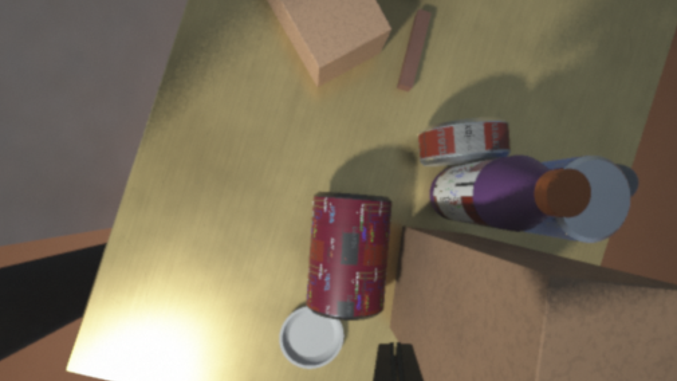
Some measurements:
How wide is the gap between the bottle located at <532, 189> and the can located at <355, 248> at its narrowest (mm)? 50
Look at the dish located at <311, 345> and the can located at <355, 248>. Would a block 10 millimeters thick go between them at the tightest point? No
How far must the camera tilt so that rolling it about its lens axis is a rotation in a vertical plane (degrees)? 86
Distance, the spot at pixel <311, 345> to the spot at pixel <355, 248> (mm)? 136
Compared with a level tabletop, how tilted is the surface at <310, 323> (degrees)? 0
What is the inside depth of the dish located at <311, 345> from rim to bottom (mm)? 7
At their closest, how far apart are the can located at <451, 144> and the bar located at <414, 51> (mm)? 46
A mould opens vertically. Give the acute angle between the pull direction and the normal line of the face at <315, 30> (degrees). 0
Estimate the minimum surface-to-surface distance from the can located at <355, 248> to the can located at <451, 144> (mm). 47
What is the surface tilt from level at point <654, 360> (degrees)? 0
